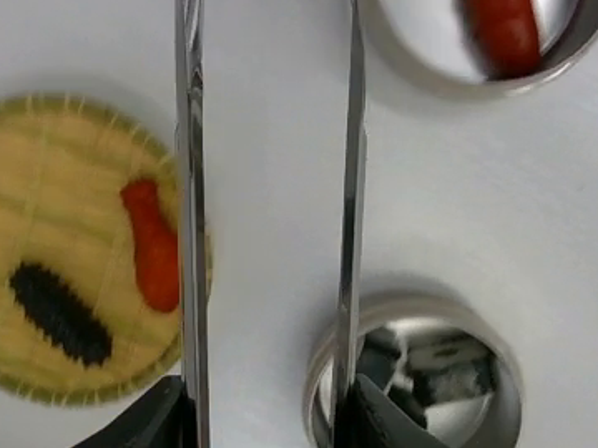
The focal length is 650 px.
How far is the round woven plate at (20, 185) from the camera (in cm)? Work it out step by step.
True size: about 17.5 cm
Opposite edges: (40, 95), (44, 400)
Size in pixels = sqrt((44 - 40)^2 + (400 - 95)^2) = 305 px
Depth = focal length * true size / size in pixels = 650 * 17.5 / 305 = 37.3 cm
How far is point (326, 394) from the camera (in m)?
0.371
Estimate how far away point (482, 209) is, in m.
0.356
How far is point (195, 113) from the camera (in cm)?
35.4
